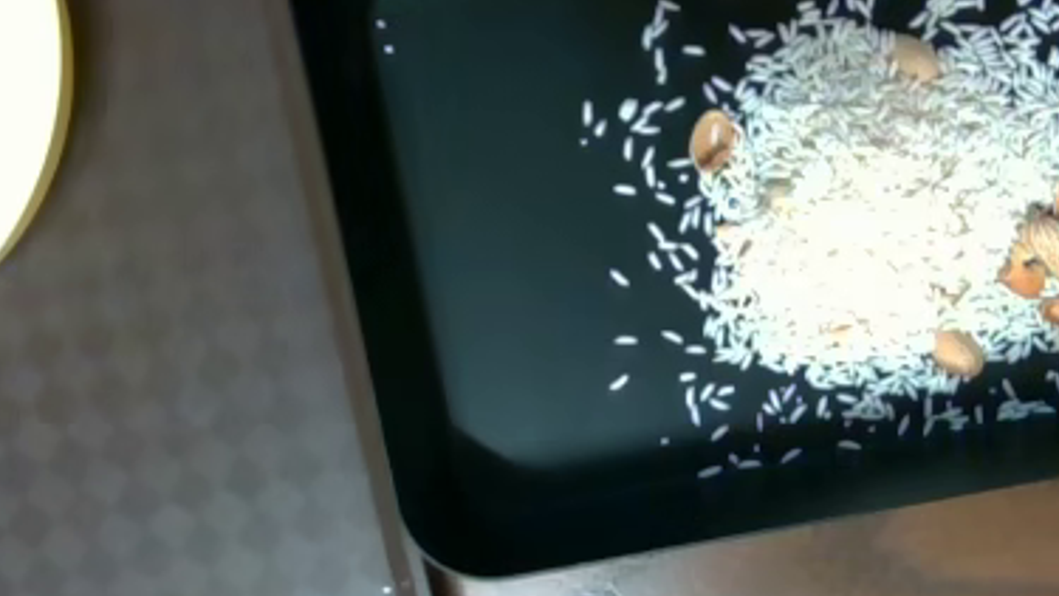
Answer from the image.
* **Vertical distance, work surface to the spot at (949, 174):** 0.000 meters.
